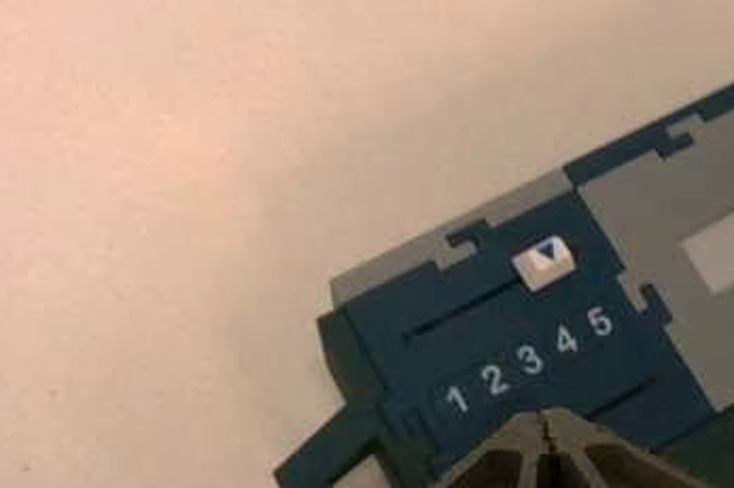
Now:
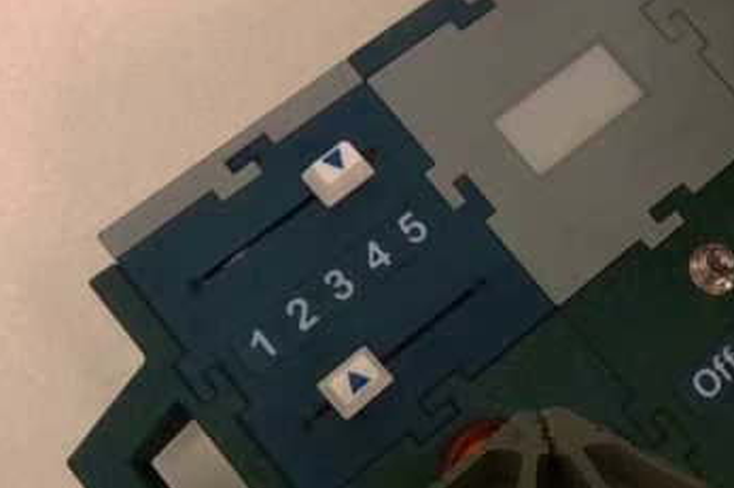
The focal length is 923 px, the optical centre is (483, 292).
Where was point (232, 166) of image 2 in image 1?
[452, 241]
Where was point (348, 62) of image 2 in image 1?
[563, 170]
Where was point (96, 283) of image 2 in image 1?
[321, 322]
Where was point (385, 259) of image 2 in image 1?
[572, 345]
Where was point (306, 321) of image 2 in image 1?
[497, 387]
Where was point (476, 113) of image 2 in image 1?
[666, 232]
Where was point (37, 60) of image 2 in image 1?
[267, 122]
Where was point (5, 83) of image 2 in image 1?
[237, 137]
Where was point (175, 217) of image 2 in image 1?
[397, 277]
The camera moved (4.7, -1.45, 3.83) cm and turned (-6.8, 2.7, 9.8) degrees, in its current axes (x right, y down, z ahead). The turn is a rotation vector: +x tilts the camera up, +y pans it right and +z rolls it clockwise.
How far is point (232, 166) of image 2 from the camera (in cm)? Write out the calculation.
Same point in image 1: (452, 241)
Lens distortion: small
Corrected for the turn = (452, 241) rotated by (6.8, -2.7, -9.8) degrees = (390, 140)
Parallax in x = 390 - 232 = 158 px
Pixels from centre = 390 - 483 = -93 px
Depth = (focal length * move right - pixels from centre * move ahead) / parallax = (923 * 4.7 - (-93) * 3.83) / 158 = (4338.1 - (-356.19)) / 158 = 4694.29 / 158 = 29.7 cm
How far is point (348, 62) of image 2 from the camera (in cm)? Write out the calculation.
Same point in image 1: (563, 170)
Lens distortion: small
Corrected for the turn = (563, 170) rotated by (6.8, -2.7, -9.8) degrees = (489, 49)
Parallax in x = 489 - 348 = 141 px
Pixels from centre = 489 - 483 = 6 px
Depth = (focal length * move right - pixels from centre * move ahead) / parallax = (923 * 4.7 - 6 * 3.83) / 141 = (4338.1 - 22.98) / 141 = 4315.12 / 141 = 30.6 cm
